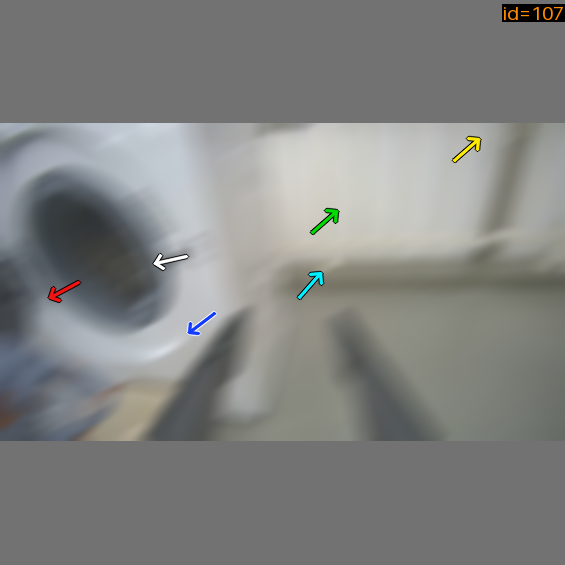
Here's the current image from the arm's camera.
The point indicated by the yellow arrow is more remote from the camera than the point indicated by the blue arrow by 40.3 cm.
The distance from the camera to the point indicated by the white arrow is 39.1 cm.
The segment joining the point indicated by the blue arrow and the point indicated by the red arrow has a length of 37.6 cm.
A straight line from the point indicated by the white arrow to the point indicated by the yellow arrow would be 125.9 cm long.
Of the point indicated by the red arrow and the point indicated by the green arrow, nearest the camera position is the point indicated by the red arrow.
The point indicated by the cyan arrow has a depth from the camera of 111.0 cm.
